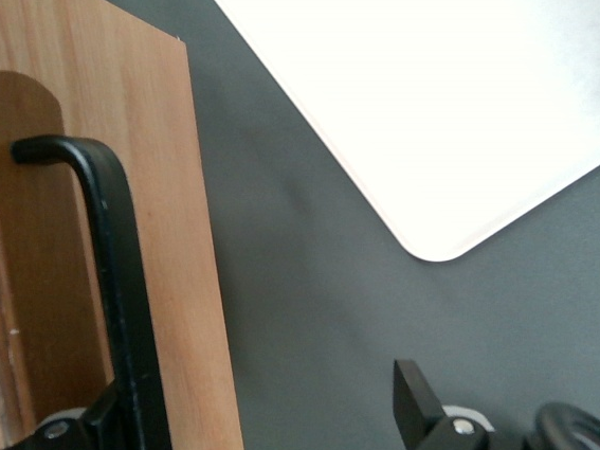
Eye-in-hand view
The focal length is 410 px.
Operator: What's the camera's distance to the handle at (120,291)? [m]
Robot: 0.108m
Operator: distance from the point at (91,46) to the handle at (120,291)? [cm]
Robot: 11.0cm
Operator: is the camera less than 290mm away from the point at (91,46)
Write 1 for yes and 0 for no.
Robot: 1
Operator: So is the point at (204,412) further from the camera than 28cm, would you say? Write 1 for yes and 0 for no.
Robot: 0
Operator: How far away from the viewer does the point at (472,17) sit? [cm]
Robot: 31.8cm
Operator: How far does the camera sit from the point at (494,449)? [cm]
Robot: 9.5cm
